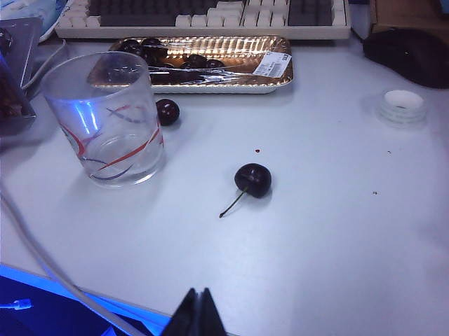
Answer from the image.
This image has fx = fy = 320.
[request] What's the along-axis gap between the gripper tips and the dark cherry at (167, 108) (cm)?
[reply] about 25.0cm
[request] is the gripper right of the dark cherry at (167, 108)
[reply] yes
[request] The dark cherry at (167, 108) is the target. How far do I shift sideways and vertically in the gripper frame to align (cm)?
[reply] 6.0cm to the left and 3.9cm down
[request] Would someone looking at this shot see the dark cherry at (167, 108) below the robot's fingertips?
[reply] no
